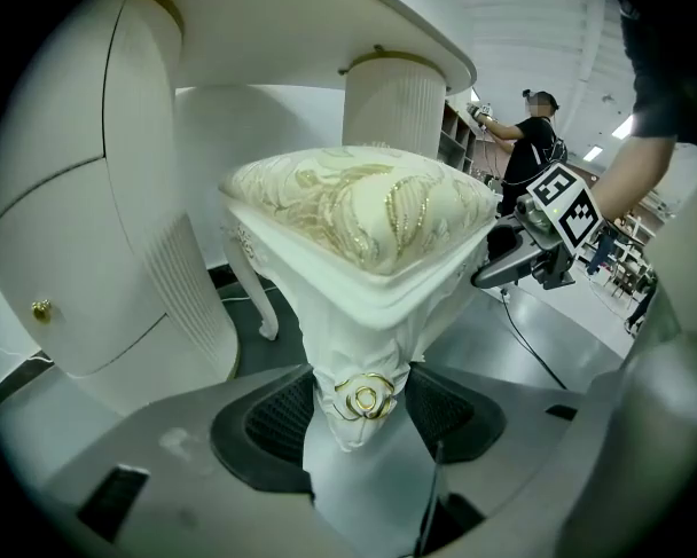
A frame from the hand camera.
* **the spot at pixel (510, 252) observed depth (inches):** 6.8
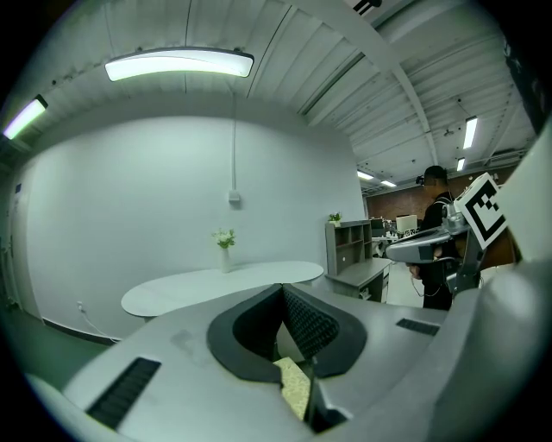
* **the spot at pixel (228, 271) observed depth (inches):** 32.8
